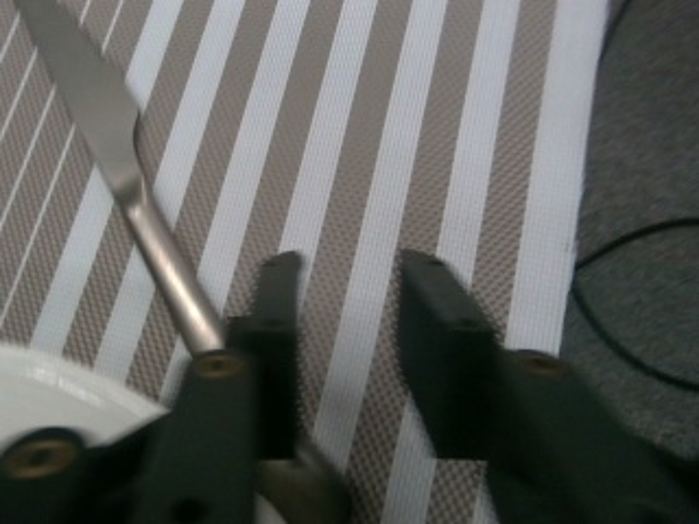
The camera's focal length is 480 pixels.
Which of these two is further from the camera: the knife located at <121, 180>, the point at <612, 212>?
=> The point at <612, 212>
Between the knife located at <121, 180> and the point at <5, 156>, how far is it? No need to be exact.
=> 4 cm
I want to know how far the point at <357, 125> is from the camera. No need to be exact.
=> 15 cm
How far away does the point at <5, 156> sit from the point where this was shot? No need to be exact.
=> 15 cm
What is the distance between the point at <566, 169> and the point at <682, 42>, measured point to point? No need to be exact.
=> 98 cm
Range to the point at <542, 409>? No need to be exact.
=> 6 cm
